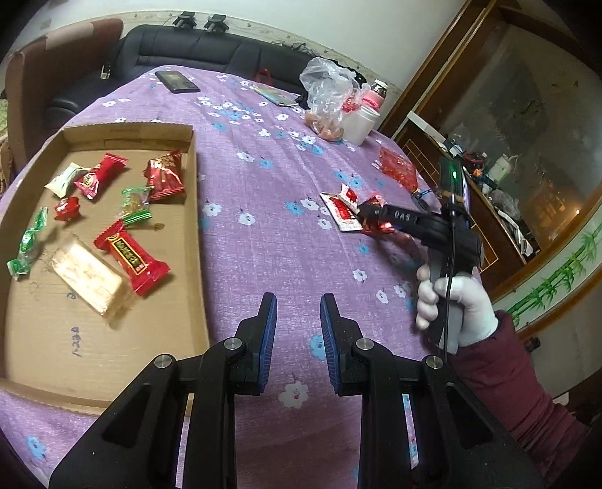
Can you estimate how far the point at (x=412, y=339) is from the point at (x=118, y=126) (centimeters)?
About 46.3 cm.
The point at (x=118, y=126) is how far from the camera (centimeters)?
About 20.0 cm.
Can you measure the point at (x=318, y=344) to the point at (x=411, y=316) (centimeters)?
About 14.9 cm.
Of the point at (x=412, y=339) and the point at (x=318, y=344), is the latter farther from the camera? Write 1 for yes and 0 for no.
0
Does the camera see the point at (x=411, y=316) from a shorter distance than the point at (x=306, y=330)? Write 1 for yes and 0 for no.
0
Compute the depth of the point at (x=315, y=306) in camera coordinates. Measure in centimeters.
About 22.1 cm.
What is the distance between the camera and the point at (x=394, y=221) (centimeters)?
About 24.6 cm.
